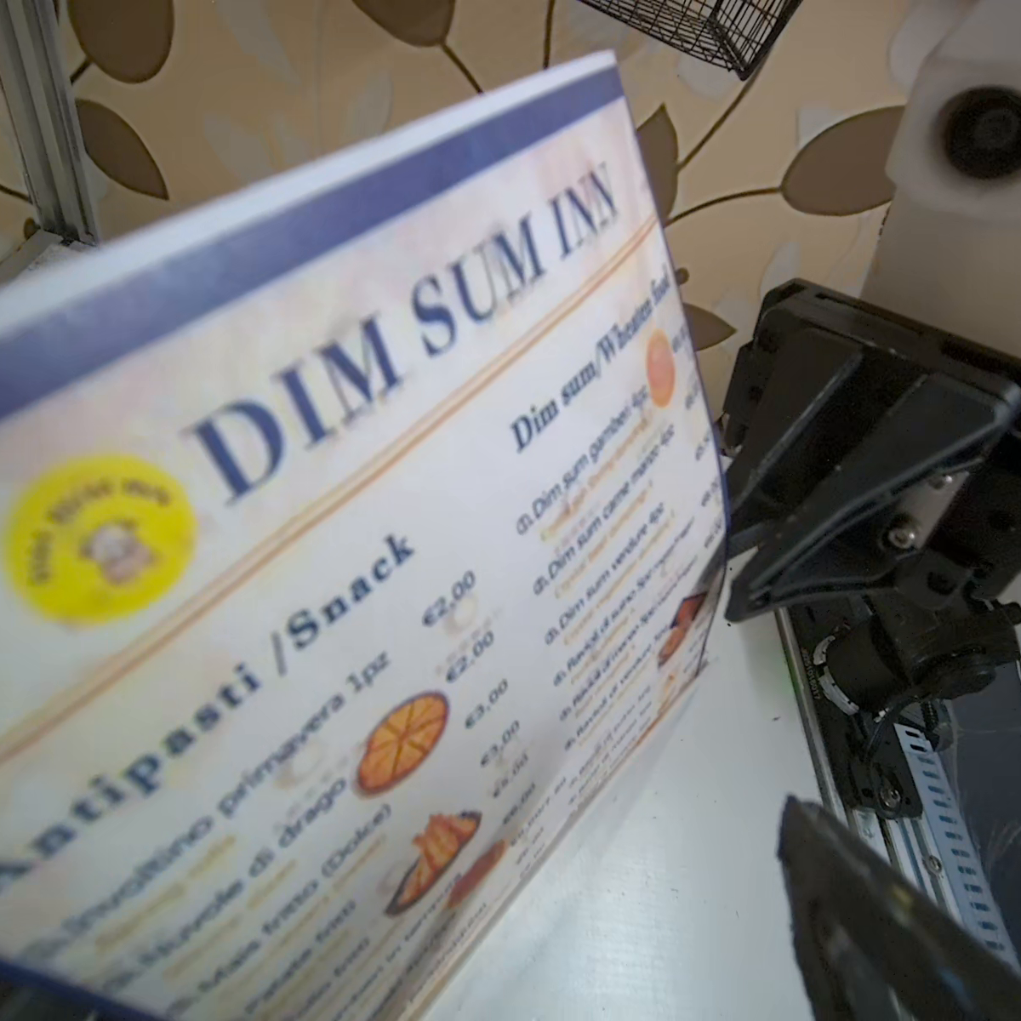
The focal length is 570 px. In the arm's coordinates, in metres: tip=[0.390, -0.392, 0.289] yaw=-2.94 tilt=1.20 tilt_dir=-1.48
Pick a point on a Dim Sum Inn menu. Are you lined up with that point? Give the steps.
Dim Sum Inn menu: pixel (305, 575)
Spot straight below the gripper: (353, 972)
Offset right in the picture ≈ -0.036 m
Offset up in the picture ≈ 0.013 m
Picture right, in the arm's axes = (cos(yaw), sin(yaw)) = (cos(-2.94), sin(-2.94)) = (-0.980, -0.200)
Picture up, in the arm's axes = (-sin(yaw), cos(yaw)) = (0.200, -0.980)
Move = offset right · picture right + offset up · picture up = -0.036 · (-0.980, -0.200) + 0.013 · (0.200, -0.980) = (0.038, -0.006) m
Goal = tip + move = (0.390, -0.392) + (0.038, -0.006) = (0.428, -0.398) m
Length of the move = √(0.038² + (-0.006)²) = 0.038 m
Lined up (within 0.02 m)? 0.038 ≥ 0.02, so no
